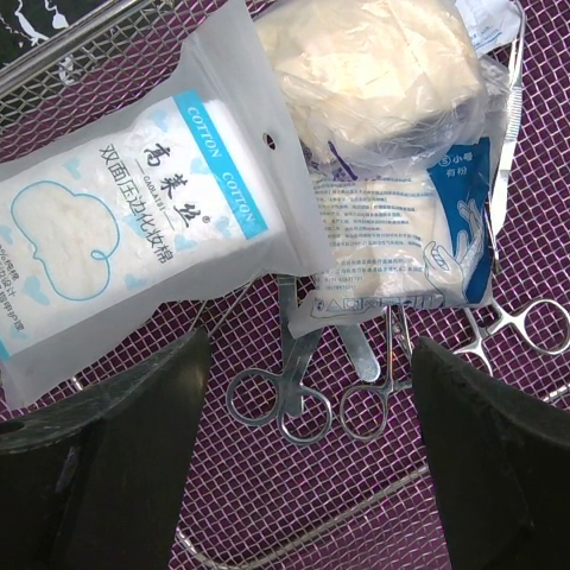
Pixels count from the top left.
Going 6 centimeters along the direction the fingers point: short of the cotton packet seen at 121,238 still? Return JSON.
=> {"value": false}
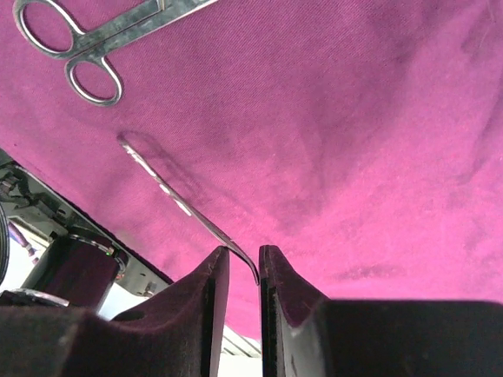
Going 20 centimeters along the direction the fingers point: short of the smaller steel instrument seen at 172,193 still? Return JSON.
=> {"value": false}
